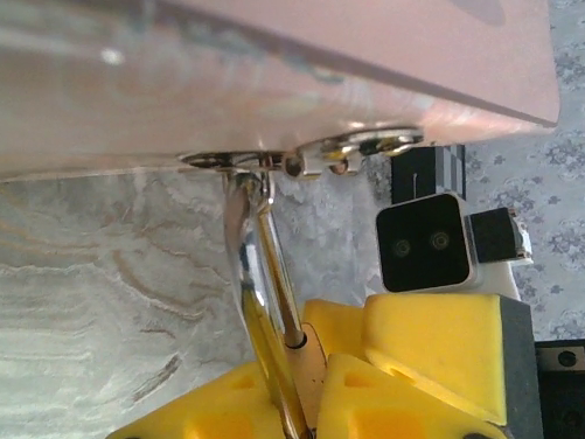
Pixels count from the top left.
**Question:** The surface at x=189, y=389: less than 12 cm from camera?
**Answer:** no

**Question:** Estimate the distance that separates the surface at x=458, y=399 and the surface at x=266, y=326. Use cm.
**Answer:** 5.9 cm

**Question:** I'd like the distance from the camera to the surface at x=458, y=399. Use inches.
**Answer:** 4.2 in

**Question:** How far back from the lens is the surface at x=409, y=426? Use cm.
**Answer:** 6.8 cm

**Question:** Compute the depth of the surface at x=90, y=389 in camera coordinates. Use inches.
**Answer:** 5.5 in

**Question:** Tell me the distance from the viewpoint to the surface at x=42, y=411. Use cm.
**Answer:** 12.6 cm

